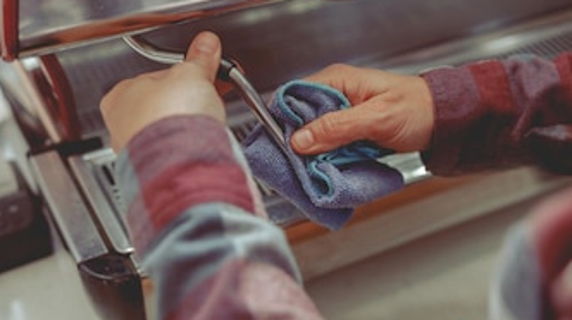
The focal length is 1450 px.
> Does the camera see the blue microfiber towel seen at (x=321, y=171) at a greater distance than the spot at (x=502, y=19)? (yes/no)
no
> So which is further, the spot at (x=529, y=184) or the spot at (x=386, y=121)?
spot at (x=529, y=184)
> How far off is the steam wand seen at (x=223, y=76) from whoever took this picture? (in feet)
3.9
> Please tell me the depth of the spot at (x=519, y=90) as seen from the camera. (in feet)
4.1
